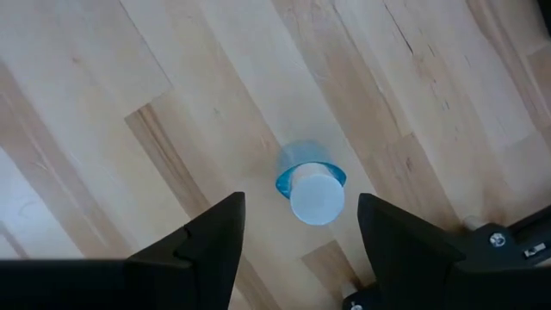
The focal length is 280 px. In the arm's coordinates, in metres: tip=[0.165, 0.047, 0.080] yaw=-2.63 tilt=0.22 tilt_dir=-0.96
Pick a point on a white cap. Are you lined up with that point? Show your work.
White cap: at (316, 189)
Where the gripper would land: (300, 196)
Gap right in the picture ≈ 0.007 m
Gap up in the picture ≈ 0.003 m
Picture right, in the arm's axes = (cos(yaw), sin(yaw)) = (cos(-2.63), sin(-2.63)) = (-0.872, -0.490)
Picture up, in the arm's axes = (-sin(yaw), cos(yaw)) = (0.490, -0.872)
Move = gap right × picture right + gap up × picture up = 0.007 × (-0.872, -0.490) + 0.003 × (0.490, -0.872) = (-0.005, -0.006) m
Target = tip + move = (0.165, 0.047) + (-0.005, -0.006) = (0.160, 0.041) m
Distance to move = √((-0.005)² + (-0.006)²) = 0.008 m
Lined up (within 0.02 m)? 0.008 < 0.02, so yes
